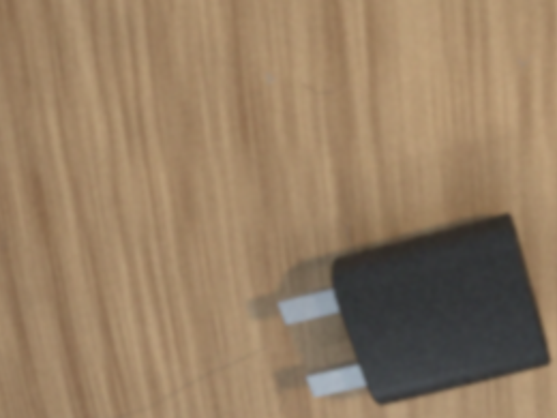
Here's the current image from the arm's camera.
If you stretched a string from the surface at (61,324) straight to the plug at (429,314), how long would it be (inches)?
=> 4.3 inches.
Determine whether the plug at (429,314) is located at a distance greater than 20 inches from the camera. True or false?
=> False.
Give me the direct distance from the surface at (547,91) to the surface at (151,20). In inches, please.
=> 4.0 inches.
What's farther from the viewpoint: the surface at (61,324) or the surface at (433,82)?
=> The surface at (61,324).
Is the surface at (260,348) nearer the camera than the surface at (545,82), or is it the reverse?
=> The surface at (545,82).
